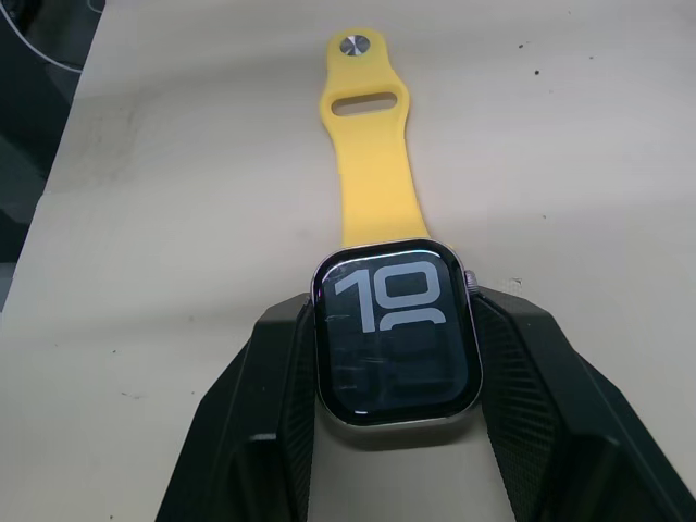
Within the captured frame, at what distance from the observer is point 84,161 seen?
141 mm

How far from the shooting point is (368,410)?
0.273 feet

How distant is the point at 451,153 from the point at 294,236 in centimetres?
5.1

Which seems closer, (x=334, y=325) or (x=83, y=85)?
(x=334, y=325)

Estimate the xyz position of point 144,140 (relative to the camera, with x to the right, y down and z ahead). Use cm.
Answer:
(-6.7, -4.1, 14.2)

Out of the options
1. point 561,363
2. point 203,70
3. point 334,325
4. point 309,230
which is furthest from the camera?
point 203,70

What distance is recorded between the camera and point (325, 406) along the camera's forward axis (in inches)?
3.38

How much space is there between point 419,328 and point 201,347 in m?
0.054

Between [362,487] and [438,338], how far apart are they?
0.035 m

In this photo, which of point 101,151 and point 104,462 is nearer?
point 104,462

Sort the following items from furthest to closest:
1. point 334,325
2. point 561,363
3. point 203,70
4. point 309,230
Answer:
point 203,70, point 309,230, point 334,325, point 561,363

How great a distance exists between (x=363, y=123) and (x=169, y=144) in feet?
0.211

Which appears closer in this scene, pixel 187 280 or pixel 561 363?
pixel 561 363

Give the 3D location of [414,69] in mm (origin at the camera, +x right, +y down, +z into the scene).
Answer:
(22, -64, 140)

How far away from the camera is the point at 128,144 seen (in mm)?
142

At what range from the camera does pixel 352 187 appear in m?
0.119

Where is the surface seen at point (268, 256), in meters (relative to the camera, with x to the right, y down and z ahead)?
(-0.021, -0.002, 0.115)

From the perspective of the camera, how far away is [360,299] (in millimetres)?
91

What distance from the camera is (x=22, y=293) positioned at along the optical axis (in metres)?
0.119

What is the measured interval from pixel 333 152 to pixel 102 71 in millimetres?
104

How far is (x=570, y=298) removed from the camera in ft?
0.333

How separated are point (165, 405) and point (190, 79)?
113 mm

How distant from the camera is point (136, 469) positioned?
0.093 m
